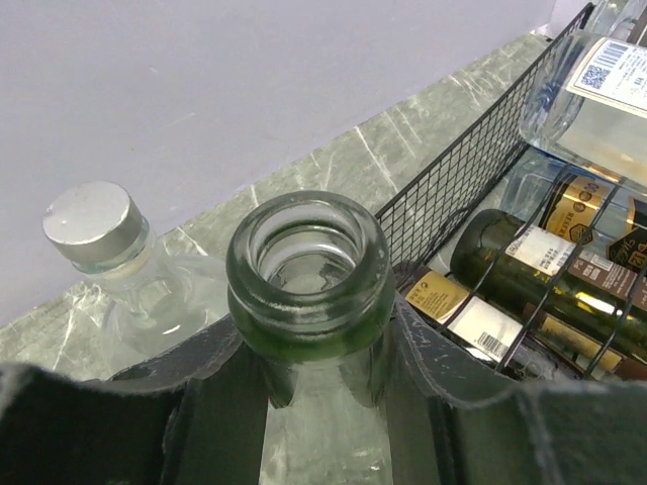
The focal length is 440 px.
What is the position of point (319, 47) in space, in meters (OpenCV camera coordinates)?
(-0.003, -0.199, 0.448)

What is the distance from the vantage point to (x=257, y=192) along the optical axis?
1.625ft

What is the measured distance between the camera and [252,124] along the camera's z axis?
460 millimetres

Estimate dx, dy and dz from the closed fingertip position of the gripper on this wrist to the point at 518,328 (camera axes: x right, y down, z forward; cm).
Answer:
(13.2, 4.2, 14.5)

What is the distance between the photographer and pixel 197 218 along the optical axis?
48.4cm

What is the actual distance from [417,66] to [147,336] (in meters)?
0.461

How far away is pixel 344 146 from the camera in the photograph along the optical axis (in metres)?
0.525

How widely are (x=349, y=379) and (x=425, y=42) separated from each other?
51.5 cm

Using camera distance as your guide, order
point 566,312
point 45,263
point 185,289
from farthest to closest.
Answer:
point 45,263, point 566,312, point 185,289

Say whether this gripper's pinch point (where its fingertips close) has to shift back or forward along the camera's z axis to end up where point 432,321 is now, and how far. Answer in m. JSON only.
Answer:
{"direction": "forward", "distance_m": 0.148}

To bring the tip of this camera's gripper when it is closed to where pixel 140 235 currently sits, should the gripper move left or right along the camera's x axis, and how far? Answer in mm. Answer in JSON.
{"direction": "left", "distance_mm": 78}

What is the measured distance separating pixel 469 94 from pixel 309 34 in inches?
9.51

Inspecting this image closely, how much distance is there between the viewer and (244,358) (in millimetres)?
86

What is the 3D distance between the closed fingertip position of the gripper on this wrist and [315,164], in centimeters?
38.0

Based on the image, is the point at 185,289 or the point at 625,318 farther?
the point at 625,318

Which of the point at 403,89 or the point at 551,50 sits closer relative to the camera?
the point at 551,50

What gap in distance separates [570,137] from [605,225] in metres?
0.087

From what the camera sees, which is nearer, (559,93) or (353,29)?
(559,93)

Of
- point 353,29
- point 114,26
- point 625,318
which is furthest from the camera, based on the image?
point 353,29

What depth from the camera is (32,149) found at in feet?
1.170

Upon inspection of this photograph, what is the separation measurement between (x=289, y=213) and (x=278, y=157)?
417mm

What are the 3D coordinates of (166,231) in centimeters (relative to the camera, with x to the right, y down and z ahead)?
(-16.7, -1.1, 47.7)

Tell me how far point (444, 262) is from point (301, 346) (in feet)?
1.137

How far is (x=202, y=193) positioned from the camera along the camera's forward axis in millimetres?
476

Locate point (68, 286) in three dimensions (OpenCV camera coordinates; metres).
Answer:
(-0.253, 0.044, 0.447)

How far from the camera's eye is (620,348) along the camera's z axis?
29.1cm

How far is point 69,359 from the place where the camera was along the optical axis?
402 millimetres
